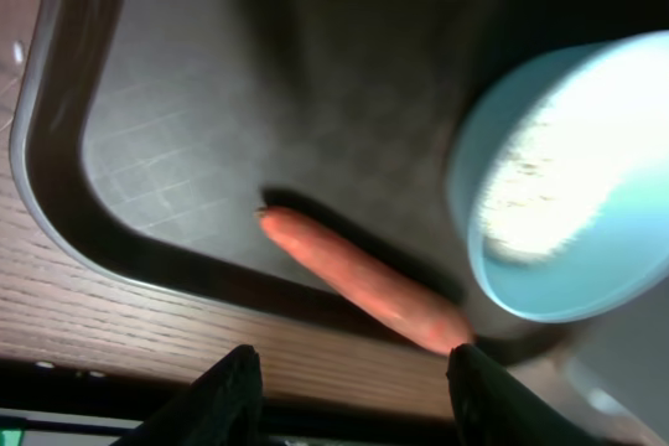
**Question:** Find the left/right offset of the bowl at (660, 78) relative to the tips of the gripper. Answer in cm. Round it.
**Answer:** Right: 11cm

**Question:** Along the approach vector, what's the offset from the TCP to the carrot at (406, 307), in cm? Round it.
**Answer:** 8cm

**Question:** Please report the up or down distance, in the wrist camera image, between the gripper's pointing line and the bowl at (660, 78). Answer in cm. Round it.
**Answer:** Up: 6cm

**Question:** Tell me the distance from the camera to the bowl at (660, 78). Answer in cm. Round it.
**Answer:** 15cm

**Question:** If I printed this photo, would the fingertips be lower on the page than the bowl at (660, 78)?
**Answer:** Yes

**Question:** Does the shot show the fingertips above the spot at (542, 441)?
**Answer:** Yes

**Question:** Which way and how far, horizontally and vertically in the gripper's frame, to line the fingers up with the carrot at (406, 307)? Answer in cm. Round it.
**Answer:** Right: 3cm, down: 5cm

